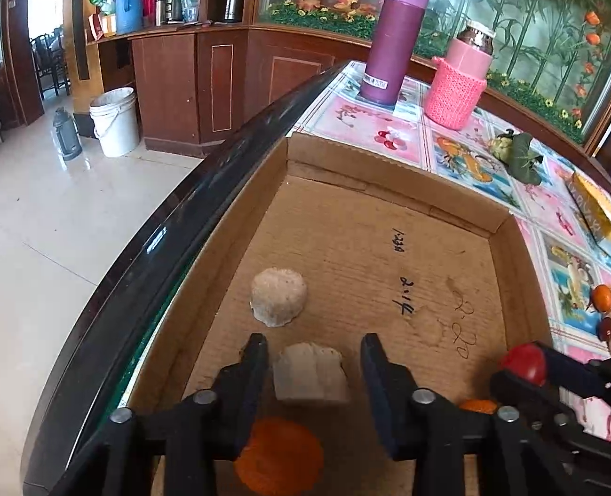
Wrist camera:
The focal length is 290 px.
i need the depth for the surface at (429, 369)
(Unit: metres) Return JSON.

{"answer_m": 0.143}

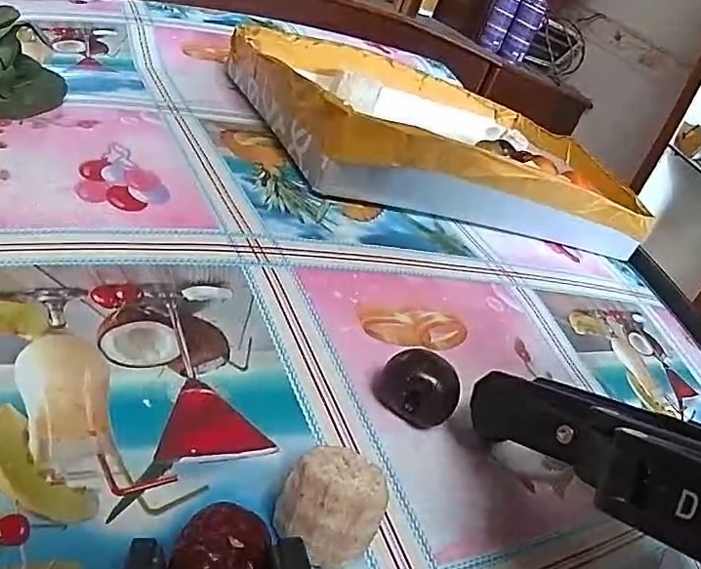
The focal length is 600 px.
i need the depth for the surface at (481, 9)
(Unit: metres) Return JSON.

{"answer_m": 1.496}

